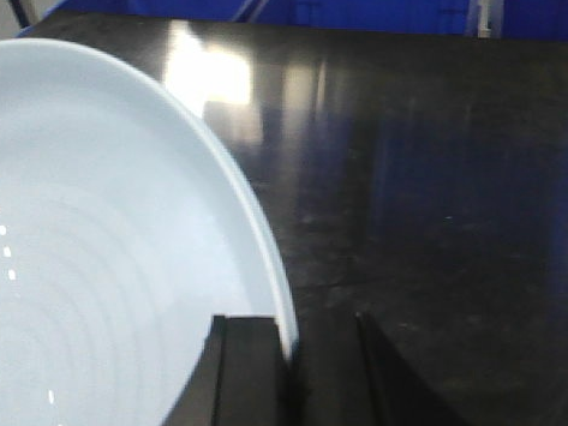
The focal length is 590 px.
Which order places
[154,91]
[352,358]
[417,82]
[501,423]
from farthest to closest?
[417,82] > [501,423] > [154,91] > [352,358]

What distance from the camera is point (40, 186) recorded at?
16.7cm

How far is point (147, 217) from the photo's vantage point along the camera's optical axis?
155 millimetres

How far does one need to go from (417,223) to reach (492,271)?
62 mm

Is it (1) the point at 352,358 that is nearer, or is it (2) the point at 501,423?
(1) the point at 352,358

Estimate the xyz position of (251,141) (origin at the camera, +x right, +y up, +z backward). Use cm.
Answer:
(-2.7, 6.0, -49.5)

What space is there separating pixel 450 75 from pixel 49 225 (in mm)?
457

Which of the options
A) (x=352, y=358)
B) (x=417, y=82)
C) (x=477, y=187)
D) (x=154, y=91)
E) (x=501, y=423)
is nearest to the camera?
(x=352, y=358)

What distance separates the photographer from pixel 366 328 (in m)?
0.106

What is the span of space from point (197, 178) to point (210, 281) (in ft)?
0.084

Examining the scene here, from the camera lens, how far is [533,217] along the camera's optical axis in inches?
16.69

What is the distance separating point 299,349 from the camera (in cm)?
10.5

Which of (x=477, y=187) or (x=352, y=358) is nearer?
(x=352, y=358)

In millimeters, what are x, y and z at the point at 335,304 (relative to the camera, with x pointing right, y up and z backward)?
(33, -57, -375)

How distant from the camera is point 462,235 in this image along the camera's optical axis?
1.349 feet

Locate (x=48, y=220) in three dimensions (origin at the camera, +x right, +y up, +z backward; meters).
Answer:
(-0.065, -0.002, -0.166)

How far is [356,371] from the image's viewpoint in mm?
94

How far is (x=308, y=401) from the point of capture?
0.091 metres

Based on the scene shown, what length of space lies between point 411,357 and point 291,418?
26.7cm

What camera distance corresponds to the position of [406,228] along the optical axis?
0.424 metres

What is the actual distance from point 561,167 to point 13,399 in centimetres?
41.8

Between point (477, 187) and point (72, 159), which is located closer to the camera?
point (72, 159)

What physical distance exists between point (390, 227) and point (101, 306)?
0.295m
